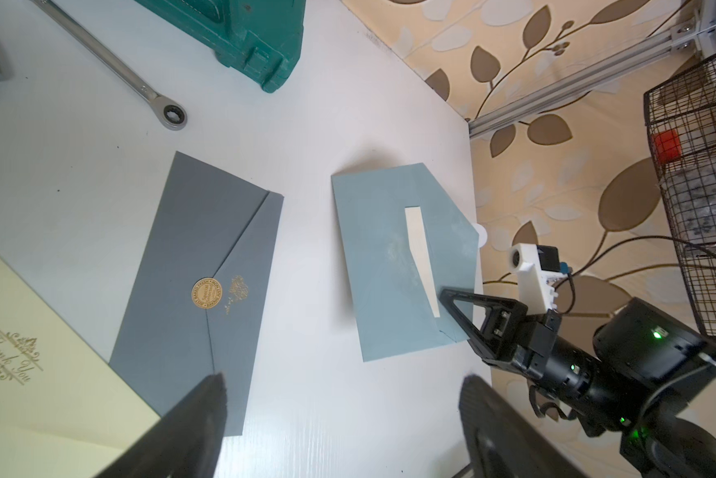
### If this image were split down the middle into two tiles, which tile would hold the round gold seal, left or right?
Left.

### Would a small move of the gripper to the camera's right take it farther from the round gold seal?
Yes.

